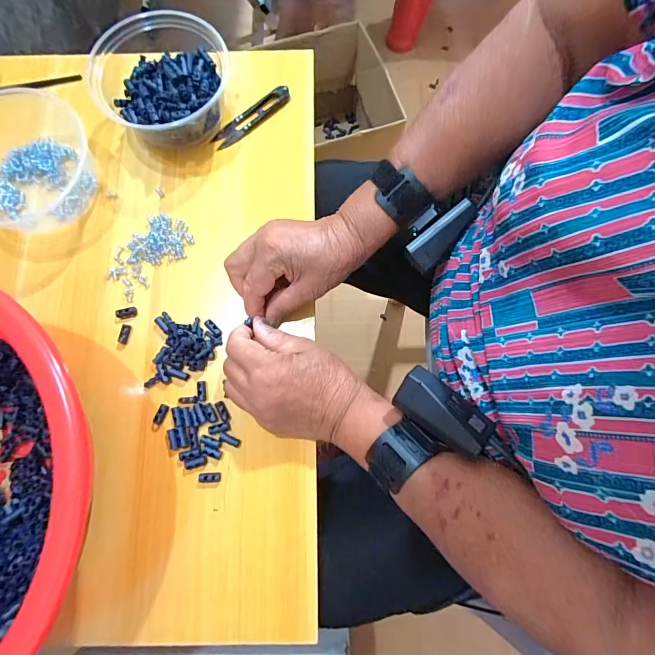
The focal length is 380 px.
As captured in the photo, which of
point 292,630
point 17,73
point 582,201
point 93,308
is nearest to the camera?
point 582,201

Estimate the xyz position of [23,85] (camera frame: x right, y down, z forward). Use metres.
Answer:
(-0.343, -0.273, 0.427)

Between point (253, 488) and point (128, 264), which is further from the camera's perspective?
point (128, 264)

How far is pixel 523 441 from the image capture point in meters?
0.235

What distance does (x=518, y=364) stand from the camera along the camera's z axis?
0.253 meters

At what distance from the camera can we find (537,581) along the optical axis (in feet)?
0.704

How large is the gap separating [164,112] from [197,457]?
329 millimetres

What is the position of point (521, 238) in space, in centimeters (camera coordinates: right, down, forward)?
(11.8, -5.5, 23.1)

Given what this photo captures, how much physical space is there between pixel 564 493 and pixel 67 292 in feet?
1.458

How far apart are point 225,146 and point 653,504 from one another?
0.447 metres

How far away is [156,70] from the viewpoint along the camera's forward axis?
1.249ft

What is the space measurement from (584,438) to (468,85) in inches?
9.99

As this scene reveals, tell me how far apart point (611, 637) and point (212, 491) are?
289mm

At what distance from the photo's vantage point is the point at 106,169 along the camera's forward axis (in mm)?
408

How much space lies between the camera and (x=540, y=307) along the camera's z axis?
0.786 ft

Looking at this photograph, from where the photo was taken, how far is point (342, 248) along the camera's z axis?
0.324 metres

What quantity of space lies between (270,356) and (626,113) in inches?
10.26

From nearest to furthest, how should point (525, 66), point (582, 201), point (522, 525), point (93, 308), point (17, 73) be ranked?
point (582, 201), point (522, 525), point (525, 66), point (93, 308), point (17, 73)

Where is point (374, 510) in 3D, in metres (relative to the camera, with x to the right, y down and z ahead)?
(0.046, 0.178, 0.368)

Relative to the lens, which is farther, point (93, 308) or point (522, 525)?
point (93, 308)

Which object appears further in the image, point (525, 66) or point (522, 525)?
point (525, 66)

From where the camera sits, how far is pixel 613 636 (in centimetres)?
18.6

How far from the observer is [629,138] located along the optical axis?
177mm
